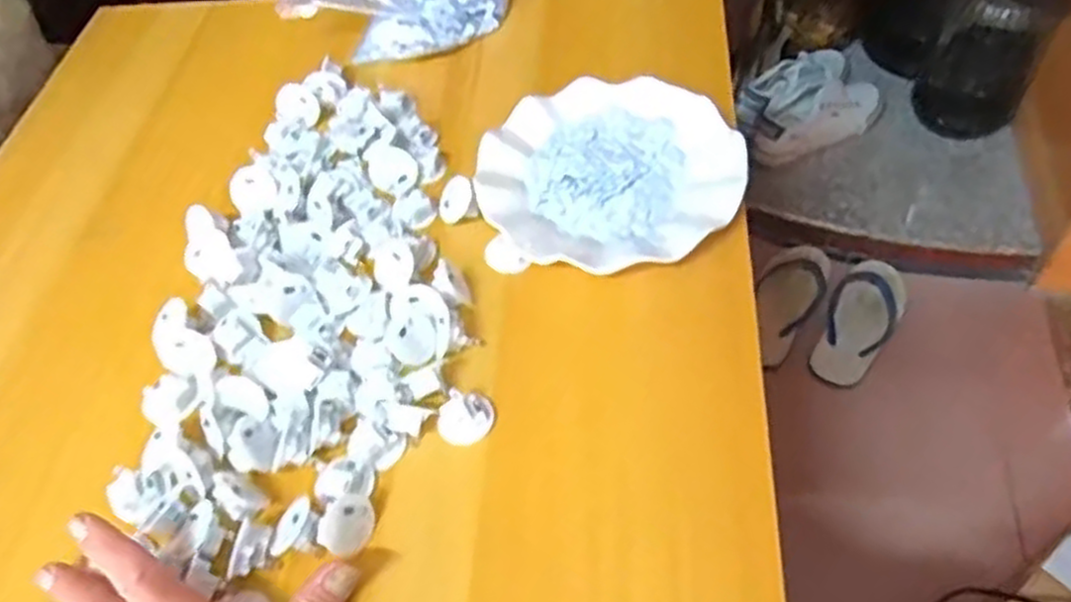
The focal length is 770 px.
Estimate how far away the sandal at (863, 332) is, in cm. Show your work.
Edge pixels: (878, 261), (839, 389)
True span ≈ 19.3 cm
Span in the image = √((878 − 839)² + (389 − 261)²) = 134 px
Distance = focal length × true span ÷ span in the image = 770 × 19.3 ÷ 134 = 110.9 cm
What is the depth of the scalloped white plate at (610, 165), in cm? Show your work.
Edge pixels: (472, 177), (748, 175)
True span ≈ 19.4 cm
Span in the image = √((748 − 472)² + (177 − 175)²) = 276 px
Distance = focal length × true span ÷ span in the image = 770 × 19.4 ÷ 276 = 54.1 cm
